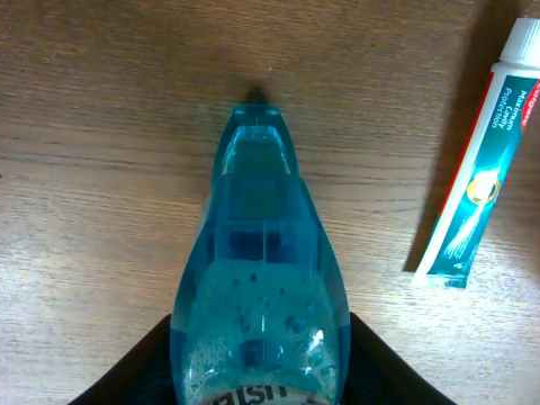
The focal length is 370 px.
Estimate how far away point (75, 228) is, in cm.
20.6
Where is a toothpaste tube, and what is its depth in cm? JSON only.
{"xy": [519, 72], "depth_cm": 15.7}
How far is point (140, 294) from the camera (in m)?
0.23
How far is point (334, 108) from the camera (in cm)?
18.1
